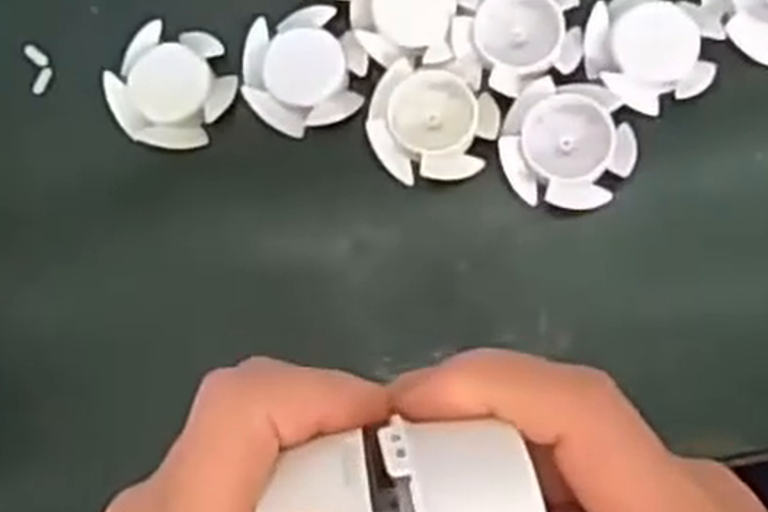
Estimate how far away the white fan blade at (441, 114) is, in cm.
35.3
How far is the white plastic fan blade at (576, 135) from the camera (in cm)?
34.7
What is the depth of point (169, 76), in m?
0.36
